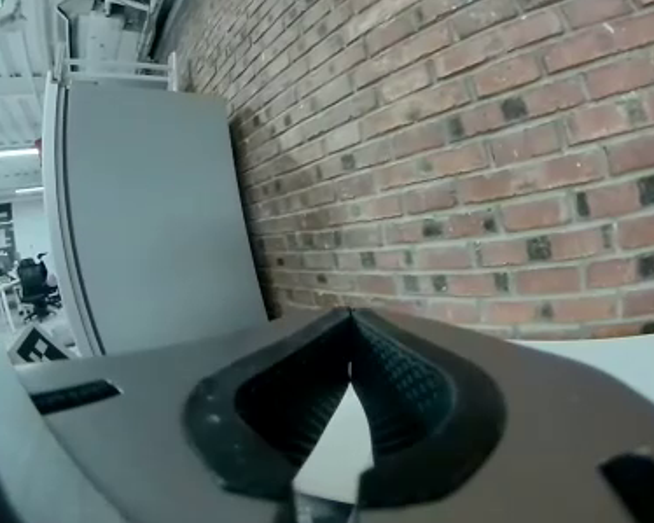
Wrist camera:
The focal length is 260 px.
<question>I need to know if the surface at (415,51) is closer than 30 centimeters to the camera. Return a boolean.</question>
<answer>False</answer>
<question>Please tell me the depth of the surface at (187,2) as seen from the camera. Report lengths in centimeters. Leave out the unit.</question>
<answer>100.0</answer>
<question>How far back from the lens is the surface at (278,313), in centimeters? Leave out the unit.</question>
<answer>101.3</answer>
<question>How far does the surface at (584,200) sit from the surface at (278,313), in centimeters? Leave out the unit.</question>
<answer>95.3</answer>
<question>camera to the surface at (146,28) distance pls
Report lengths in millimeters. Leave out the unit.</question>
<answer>1178</answer>
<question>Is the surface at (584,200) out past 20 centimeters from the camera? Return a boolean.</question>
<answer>True</answer>
